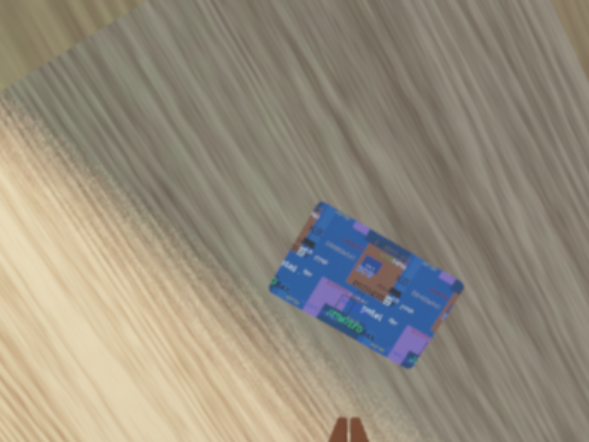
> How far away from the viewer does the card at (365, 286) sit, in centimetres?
Estimated at 24.7 centimetres.
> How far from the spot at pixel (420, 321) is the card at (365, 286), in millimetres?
Just about 34 millimetres.
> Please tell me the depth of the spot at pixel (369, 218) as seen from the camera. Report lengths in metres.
Around 0.241 metres.
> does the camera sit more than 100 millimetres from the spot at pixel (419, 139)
yes
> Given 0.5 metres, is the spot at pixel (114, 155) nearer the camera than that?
yes
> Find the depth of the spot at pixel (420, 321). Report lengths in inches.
Maybe 9.7 inches.
